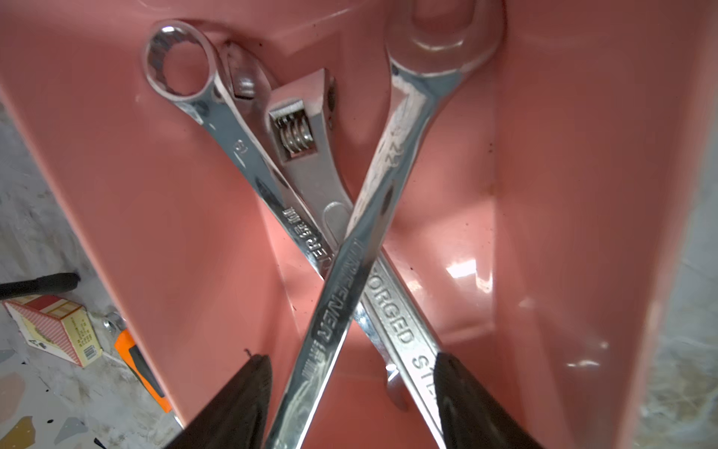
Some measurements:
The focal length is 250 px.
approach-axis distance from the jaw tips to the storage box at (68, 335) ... 123 mm
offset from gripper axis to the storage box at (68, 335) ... Left 303 mm, down 130 mm
